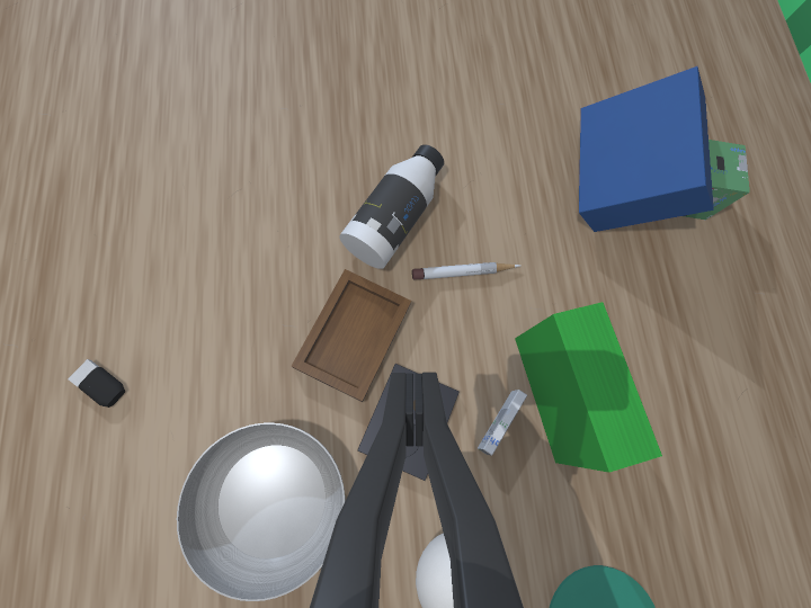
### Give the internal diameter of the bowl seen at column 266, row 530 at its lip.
11.9 centimeters

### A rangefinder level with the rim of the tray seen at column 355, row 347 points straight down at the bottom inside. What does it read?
0.8 centimeters

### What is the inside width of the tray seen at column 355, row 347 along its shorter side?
5.3 centimeters

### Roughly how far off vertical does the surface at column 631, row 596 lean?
90°

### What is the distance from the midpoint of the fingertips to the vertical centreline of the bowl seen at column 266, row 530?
11.6 centimeters

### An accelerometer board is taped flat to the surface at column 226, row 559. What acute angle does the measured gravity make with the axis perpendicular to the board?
49°

